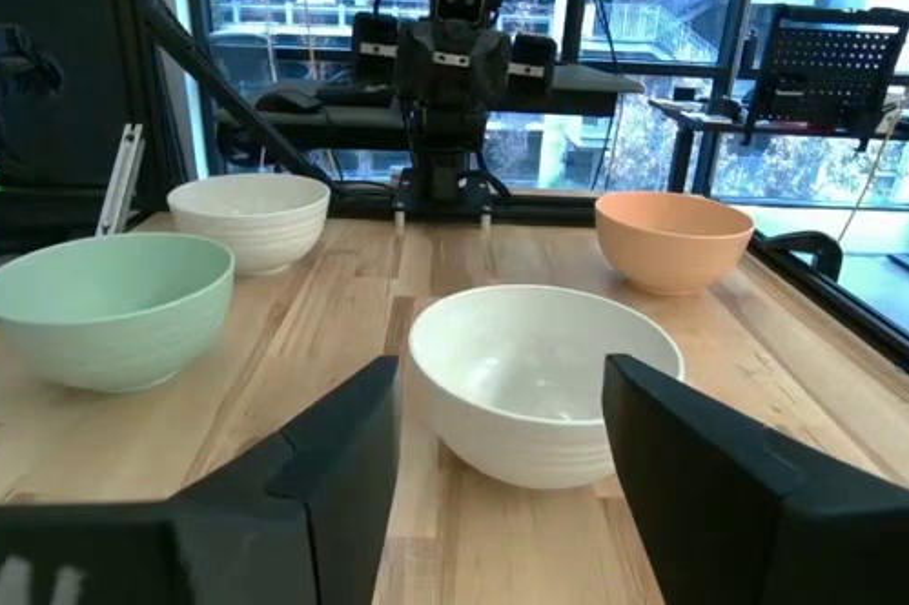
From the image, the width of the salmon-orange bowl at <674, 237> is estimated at 130mm.
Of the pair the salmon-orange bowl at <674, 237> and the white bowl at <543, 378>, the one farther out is the salmon-orange bowl.
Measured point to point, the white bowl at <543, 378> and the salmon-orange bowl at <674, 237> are 215mm apart.
